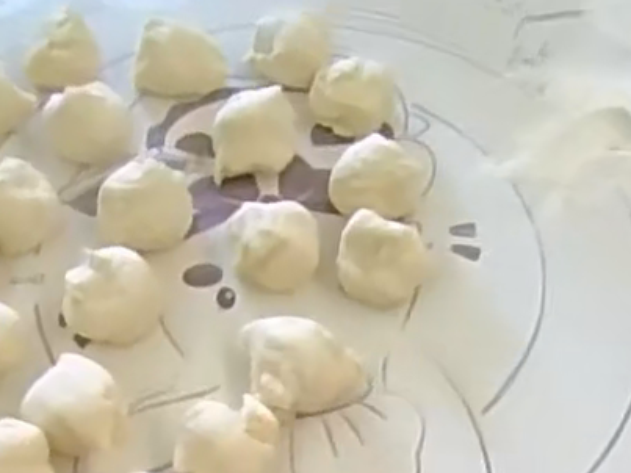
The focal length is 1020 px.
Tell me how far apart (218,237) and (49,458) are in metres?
0.143

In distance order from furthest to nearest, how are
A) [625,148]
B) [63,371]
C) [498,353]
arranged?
[625,148]
[498,353]
[63,371]

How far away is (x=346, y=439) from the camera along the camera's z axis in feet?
1.466

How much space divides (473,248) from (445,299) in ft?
0.118

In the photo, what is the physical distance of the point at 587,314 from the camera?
1.609ft

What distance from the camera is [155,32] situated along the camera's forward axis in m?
0.568

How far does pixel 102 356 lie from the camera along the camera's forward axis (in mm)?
478

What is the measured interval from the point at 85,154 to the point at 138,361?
0.132m

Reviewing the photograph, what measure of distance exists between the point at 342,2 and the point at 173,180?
0.191 metres

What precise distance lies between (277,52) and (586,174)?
0.583 feet

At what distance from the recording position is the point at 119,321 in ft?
1.508

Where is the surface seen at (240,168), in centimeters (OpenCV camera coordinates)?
(-3.9, -3.5, 53.1)

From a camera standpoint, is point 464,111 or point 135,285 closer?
point 135,285

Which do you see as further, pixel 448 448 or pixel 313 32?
pixel 313 32

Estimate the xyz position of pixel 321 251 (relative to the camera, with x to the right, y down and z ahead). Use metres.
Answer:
(0.003, 0.007, 0.500)

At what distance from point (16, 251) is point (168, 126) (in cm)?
11.4

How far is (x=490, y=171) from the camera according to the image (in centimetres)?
54.6

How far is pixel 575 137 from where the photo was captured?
55.8cm

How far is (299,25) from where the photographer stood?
568 mm

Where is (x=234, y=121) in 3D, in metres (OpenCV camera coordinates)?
(-0.042, -0.060, 0.529)

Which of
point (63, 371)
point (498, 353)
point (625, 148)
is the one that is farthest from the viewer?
point (625, 148)

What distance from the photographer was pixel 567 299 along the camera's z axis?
495mm

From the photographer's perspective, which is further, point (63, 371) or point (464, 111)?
point (464, 111)
